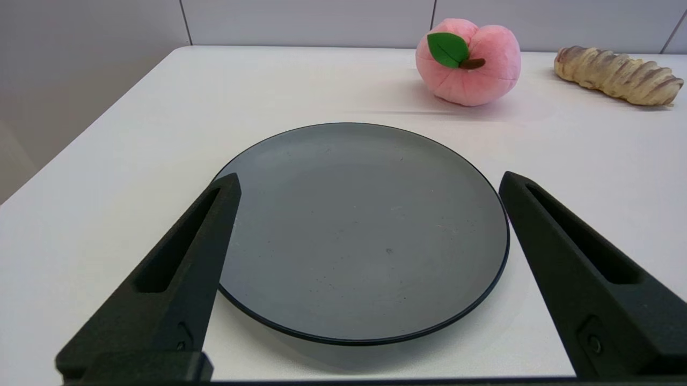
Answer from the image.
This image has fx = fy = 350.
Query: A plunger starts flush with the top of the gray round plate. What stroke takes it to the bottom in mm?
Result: 15 mm
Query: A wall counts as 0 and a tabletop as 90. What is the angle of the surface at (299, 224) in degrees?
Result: 88 deg
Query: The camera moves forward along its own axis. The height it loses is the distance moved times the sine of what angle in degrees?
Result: 40 deg
